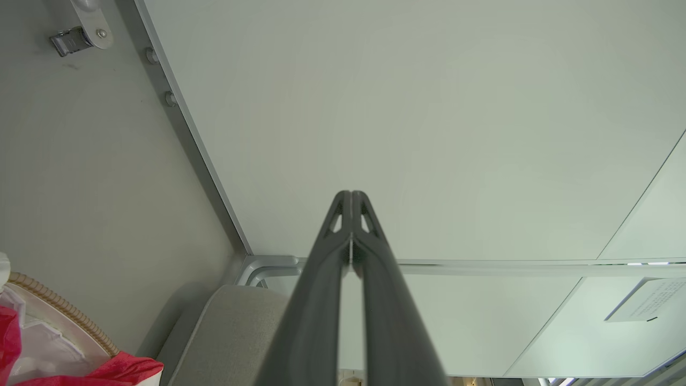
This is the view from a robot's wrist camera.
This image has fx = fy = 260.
Along the optical axis, the spot at pixel (486, 336) is offset behind the spot at pixel (323, 68) by five hundred eighty-three millimetres.
From the lens, the spot at pixel (429, 142) is about six hundred five millimetres away.
The spot at pixel (474, 56) sits four hundred eighty-five millimetres from the camera.
Going straight from the spot at pixel (161, 213) to the spot at pixel (474, 56) covers seven hundred sixty-nine millimetres.
The nearer to the camera, of the spot at pixel (161, 213) and the spot at pixel (263, 39), is the spot at pixel (263, 39).
Measured in 3D, the distance from the spot at pixel (486, 336) to the spot at pixel (263, 39) is one thousand three hundred sixty-eight millimetres.
